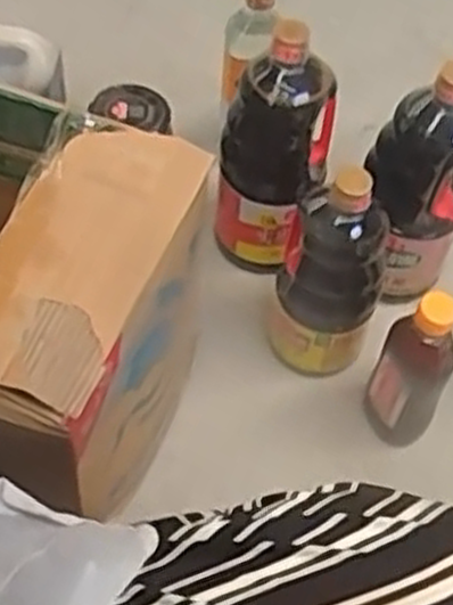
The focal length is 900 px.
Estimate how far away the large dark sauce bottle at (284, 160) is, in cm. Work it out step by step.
Edge pixels: (297, 20), (254, 271)
Actual size ≈ 26.0 cm
Size in pixels = √((297 - 254)² + (271 - 20)²) = 255 px
Distance = focal length · actual size / size in pixels = 900 · 26.0 / 255 = 91.8 cm
